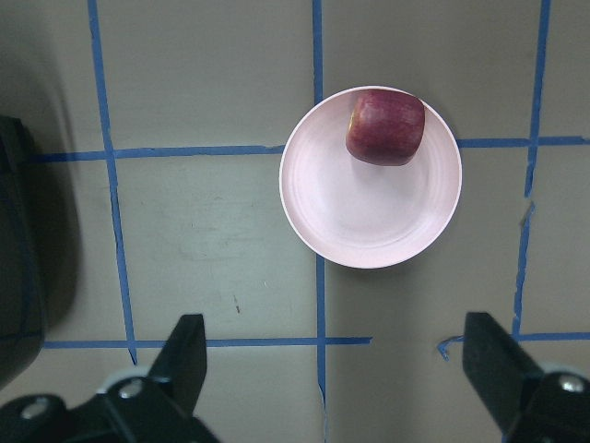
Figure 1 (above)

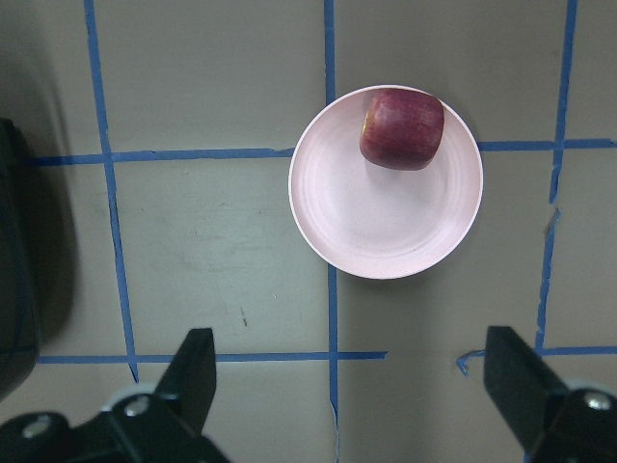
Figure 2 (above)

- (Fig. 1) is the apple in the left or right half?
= right
